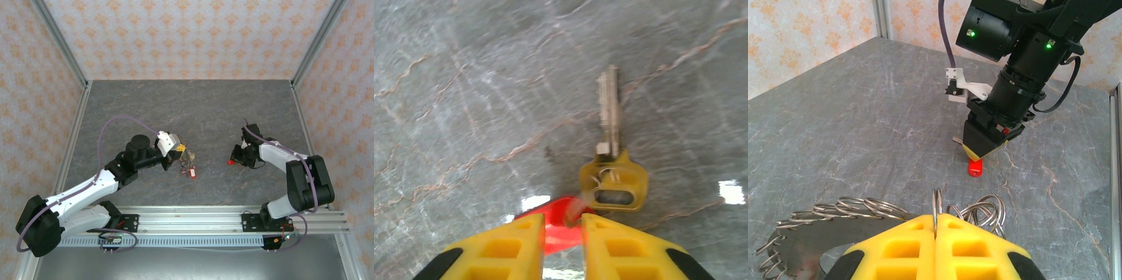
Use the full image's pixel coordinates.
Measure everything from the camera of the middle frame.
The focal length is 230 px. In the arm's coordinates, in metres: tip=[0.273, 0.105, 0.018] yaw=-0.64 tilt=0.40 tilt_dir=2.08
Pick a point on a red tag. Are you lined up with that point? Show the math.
Red tag: pixel (559, 224)
Going straight down, the gripper lands at: (566, 220)
Gap right in the image ≈ -0.003 m
Gap up in the image ≈ -0.002 m
Image right, in the arm's axes = (cos(yaw), sin(yaw)) = (cos(-0.64), sin(-0.64)) = (0.802, -0.597)
Image up, in the arm's axes = (-sin(yaw), cos(yaw)) = (0.597, 0.802)
Move = gap right × image right + gap up × image up = -0.003 × (0.802, -0.597) + (-0.002) × (0.597, 0.802) = (-0.004, 0.000) m
New position = tip + move = (0.273, 0.105) + (-0.004, 0.000) = (0.269, 0.105) m
Length of the move = √((-0.004)² + 0.000²) = 0.004 m
Lined up (within 0.02 m)? 0.004 < 0.02, so yes
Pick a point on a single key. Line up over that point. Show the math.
Single key: pixel (613, 182)
Going straight down, the gripper lands at: (566, 220)
Gap right in the image ≈ 0.018 m
Gap up in the image ≈ 0.021 m
Image right, in the arm's axes = (cos(yaw), sin(yaw)) = (cos(-0.64), sin(-0.64)) = (0.802, -0.597)
Image up, in the arm's axes = (-sin(yaw), cos(yaw)) = (0.597, 0.802)
Move = gap right × image right + gap up × image up = 0.018 × (0.802, -0.597) + 0.021 × (0.597, 0.802) = (0.027, 0.006) m
New position = tip + move = (0.273, 0.105) + (0.027, 0.006) = (0.300, 0.111) m
Length of the move = √(0.027² + 0.006²) = 0.028 m
Lined up already (within 0.02 m)? 0.028 ≥ 0.02, so no
